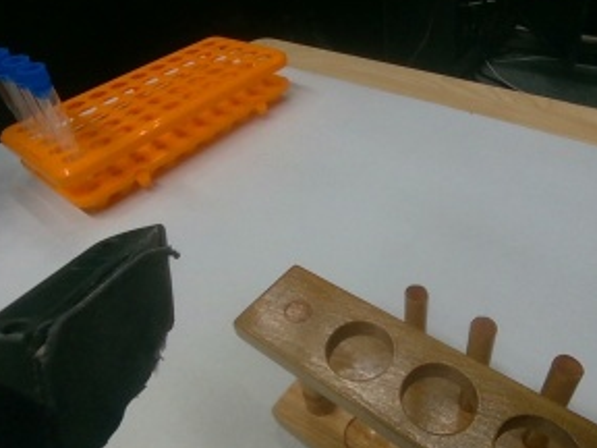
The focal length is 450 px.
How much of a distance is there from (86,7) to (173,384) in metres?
1.11

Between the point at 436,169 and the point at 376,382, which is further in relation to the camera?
the point at 436,169

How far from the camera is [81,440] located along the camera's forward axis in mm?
65

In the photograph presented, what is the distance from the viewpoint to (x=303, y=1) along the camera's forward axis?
1.55 meters

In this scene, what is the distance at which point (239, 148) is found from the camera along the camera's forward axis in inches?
16.61

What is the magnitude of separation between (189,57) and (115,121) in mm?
130

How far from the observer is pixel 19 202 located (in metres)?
0.41

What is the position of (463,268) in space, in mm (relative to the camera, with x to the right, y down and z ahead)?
(103, 28, 273)

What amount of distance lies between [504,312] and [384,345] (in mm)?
125

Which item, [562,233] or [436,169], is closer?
[562,233]

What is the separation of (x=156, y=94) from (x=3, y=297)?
208 mm

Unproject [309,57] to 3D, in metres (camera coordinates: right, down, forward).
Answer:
(0.016, -0.223, 0.600)

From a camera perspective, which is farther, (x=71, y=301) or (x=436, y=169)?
(x=436, y=169)

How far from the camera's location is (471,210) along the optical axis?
12.18 inches

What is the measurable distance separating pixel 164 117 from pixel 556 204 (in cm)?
31.4

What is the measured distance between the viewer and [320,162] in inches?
15.12

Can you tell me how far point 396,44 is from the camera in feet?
4.98

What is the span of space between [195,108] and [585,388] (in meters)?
0.35

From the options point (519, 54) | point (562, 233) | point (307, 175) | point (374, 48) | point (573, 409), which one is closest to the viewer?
point (573, 409)

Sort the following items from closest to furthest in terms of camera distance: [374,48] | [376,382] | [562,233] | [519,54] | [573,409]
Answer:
[376,382] → [573,409] → [562,233] → [374,48] → [519,54]

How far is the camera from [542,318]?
237 millimetres

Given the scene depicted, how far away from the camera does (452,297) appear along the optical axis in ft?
0.85

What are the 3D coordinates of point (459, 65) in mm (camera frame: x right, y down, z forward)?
(600, -593, 1620)
